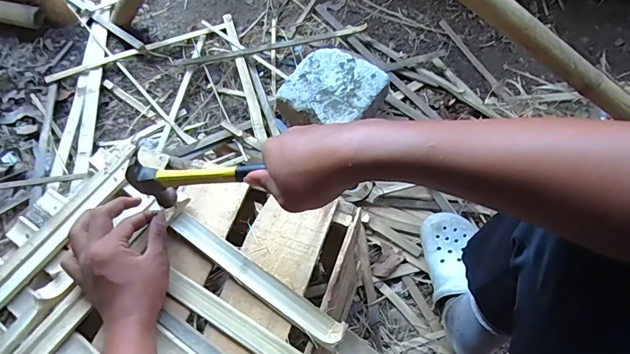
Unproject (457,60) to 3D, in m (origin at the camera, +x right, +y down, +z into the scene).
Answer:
(0.371, -0.305, 1.027)

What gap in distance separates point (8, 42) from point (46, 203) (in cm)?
90.0

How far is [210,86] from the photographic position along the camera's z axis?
40.47 inches

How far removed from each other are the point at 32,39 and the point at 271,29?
682 mm

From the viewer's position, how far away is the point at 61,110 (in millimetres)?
1010

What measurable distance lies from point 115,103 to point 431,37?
0.856 meters

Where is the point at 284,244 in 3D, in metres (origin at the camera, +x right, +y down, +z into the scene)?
(-0.037, 0.082, 0.477)

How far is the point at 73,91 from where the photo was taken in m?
1.028

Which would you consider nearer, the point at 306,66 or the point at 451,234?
the point at 451,234

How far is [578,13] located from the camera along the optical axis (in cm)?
101.7

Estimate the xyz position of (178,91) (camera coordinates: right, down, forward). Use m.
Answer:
(-0.351, -0.221, 1.014)

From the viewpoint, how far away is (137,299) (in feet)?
1.310

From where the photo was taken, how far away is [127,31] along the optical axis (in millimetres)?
1085

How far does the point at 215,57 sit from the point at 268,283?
0.753m

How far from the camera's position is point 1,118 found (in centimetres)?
100.5

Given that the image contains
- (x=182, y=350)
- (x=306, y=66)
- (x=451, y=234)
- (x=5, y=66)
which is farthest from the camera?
(x=5, y=66)

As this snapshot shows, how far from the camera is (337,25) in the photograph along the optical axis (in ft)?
3.469

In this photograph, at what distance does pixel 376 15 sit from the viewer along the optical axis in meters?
1.116

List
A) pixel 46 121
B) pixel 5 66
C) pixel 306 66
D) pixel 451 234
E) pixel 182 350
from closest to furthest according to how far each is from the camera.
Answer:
pixel 182 350 → pixel 451 234 → pixel 306 66 → pixel 46 121 → pixel 5 66

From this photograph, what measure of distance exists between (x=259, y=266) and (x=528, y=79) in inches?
32.52

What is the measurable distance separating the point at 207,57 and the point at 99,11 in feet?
1.314

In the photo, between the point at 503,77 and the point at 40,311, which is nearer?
the point at 40,311

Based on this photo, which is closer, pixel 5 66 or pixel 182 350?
pixel 182 350
